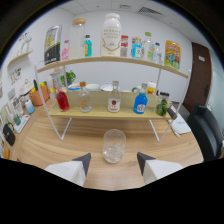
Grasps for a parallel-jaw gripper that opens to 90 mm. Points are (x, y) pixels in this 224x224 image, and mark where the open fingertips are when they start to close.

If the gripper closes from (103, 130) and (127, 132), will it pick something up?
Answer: No

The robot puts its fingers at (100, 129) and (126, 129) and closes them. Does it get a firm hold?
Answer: No

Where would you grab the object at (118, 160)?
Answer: [[100, 141], [128, 143]]

